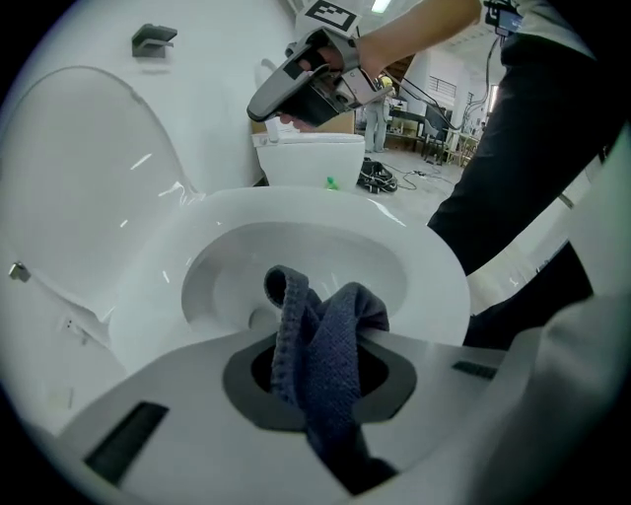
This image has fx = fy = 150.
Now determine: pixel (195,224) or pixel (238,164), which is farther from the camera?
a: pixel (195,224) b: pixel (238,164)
b
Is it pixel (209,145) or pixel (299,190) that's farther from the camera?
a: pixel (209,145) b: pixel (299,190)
a
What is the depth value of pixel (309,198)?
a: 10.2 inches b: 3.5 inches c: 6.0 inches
a
